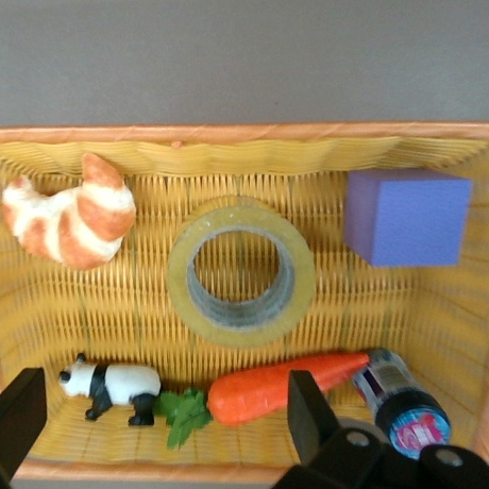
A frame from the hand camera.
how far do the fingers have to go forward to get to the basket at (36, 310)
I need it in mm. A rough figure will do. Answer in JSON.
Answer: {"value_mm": 195}
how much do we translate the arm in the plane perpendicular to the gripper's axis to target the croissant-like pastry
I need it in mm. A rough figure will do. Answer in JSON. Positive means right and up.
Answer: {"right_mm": -76, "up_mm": 58}
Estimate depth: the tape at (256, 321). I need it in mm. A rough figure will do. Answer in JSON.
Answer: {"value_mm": 323}
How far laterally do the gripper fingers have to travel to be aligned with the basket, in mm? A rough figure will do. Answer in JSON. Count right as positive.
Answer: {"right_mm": -127}
